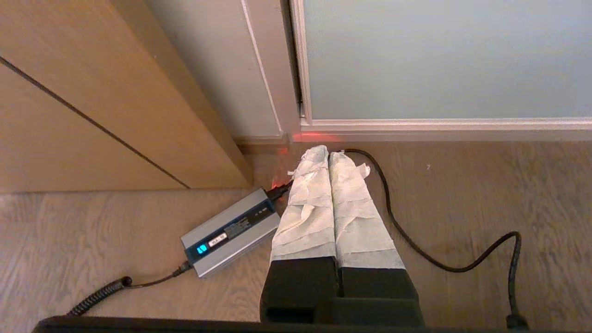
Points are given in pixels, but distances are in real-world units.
What's the as-the-crow-flies distance from the point at (x=55, y=294) to the point at (x=238, y=290)?

38.7 centimeters

How far does the point at (x=438, y=53) lie from the point of view of this shot?

47.0 centimeters

How far off is the point at (x=55, y=294) from whoever took this picture?

62.8 centimeters

The point at (x=497, y=32) or the point at (x=238, y=290): which one is farther away from the camera?

the point at (x=238, y=290)

Where along the depth axis is the point at (x=422, y=288), counting from the camera?

61.2 centimeters

Report the point-to-point distance between the point at (x=438, y=53) and the point at (x=504, y=272).

46.5 centimeters

